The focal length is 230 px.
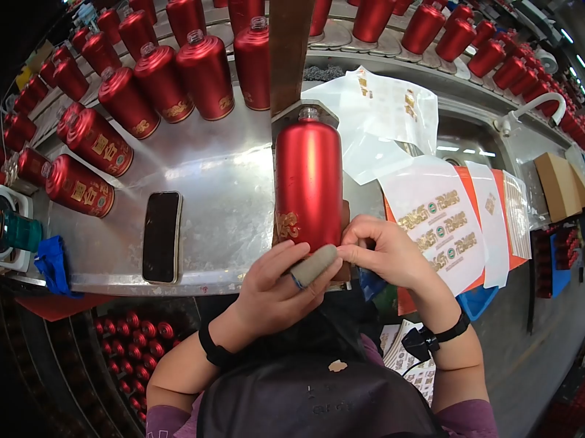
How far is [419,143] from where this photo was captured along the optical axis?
42.1cm

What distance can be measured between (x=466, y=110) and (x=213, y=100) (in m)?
0.65

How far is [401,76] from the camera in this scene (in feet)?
1.46

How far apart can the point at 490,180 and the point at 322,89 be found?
1.552 feet

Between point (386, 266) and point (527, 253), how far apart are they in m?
0.56

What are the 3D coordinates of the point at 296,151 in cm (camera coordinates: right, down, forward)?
(0.4, -8.0, 25.7)

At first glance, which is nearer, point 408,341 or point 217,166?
point 408,341

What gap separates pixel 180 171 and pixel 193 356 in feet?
1.01

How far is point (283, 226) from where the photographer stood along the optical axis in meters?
0.26

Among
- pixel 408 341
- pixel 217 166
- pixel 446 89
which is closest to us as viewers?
pixel 408 341

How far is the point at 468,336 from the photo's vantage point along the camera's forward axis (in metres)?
0.21

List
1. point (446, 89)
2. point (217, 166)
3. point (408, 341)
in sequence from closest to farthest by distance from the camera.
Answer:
point (408, 341), point (217, 166), point (446, 89)

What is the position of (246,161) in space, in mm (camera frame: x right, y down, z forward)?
(-81, -101, 381)

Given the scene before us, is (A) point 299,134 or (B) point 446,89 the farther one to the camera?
(B) point 446,89

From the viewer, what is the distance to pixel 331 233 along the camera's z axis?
0.878ft

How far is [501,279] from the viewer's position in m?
0.35

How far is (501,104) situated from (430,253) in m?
0.74

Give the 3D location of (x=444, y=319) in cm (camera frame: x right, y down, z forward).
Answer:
(19.6, 13.5, 22.5)

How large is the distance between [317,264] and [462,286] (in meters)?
0.34

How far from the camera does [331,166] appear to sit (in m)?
0.26

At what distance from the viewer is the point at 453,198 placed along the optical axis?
0.37m

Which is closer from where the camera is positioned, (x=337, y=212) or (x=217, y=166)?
(x=337, y=212)

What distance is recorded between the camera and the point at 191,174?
37.3 cm
